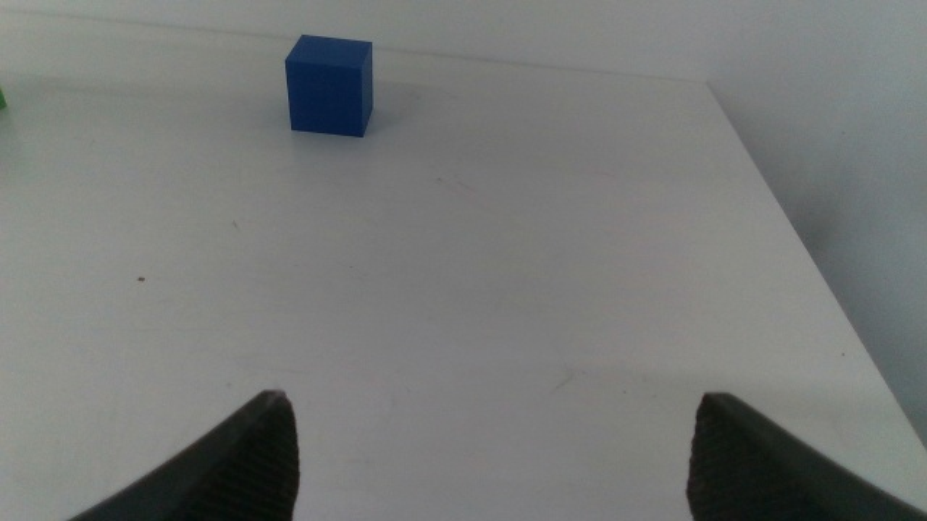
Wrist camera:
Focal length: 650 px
the blue cube est. width: 6.0 centimeters.
